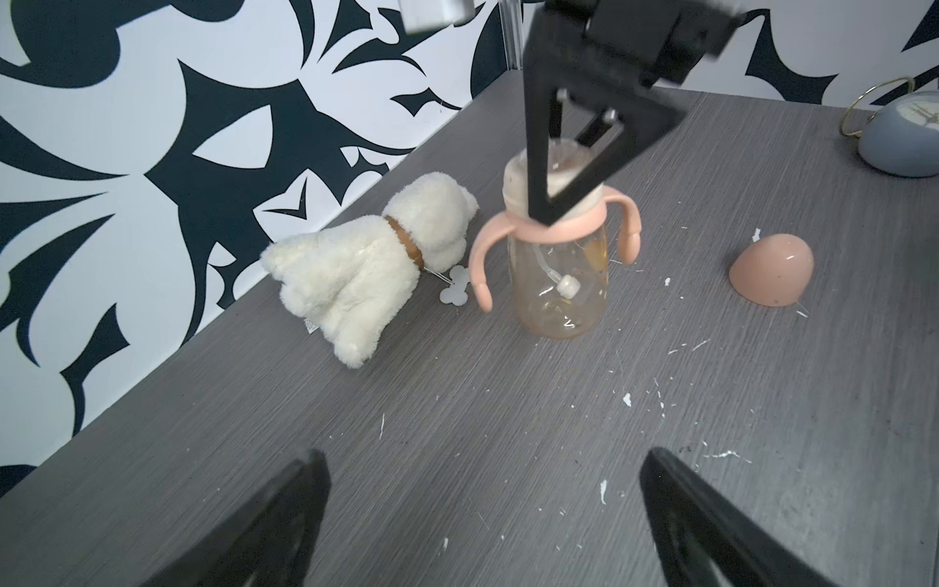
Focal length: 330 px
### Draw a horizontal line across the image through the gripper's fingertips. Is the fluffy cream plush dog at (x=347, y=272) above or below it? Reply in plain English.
The fluffy cream plush dog at (x=347, y=272) appears above the gripper's fingertips in the image.

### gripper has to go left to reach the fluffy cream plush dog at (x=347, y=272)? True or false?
true

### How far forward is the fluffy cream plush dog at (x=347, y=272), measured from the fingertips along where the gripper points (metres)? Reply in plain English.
In the pointing direction, the distance still to close between the jaws and the fluffy cream plush dog at (x=347, y=272) is 0.242 m.

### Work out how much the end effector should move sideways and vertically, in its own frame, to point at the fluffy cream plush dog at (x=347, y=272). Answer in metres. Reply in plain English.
The sideways and vertical offset from the gripper's axis to the fluffy cream plush dog at (x=347, y=272) is 0.134 m left and 0.054 m down.

